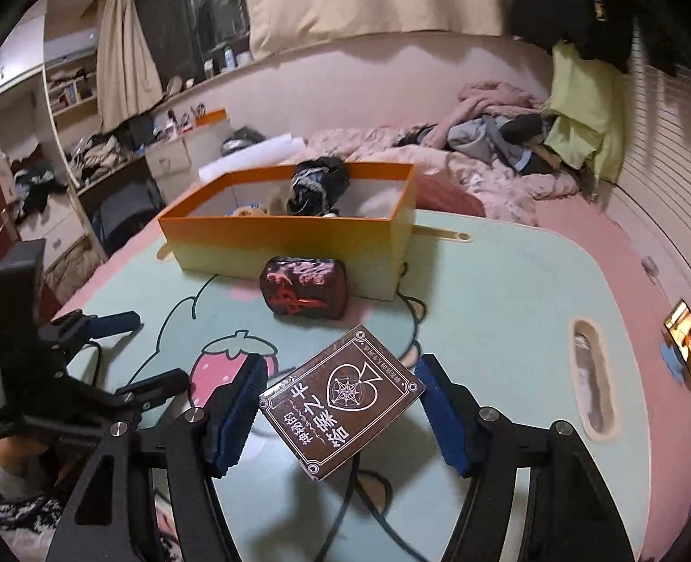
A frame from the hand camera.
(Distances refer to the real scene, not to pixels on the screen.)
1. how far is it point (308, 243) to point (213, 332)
102mm
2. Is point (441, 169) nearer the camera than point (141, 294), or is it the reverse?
point (141, 294)
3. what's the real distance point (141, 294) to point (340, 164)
256mm
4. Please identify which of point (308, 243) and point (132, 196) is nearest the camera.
point (308, 243)
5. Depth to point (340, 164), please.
254mm
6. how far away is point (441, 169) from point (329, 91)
998mm
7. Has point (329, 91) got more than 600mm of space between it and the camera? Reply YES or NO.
YES
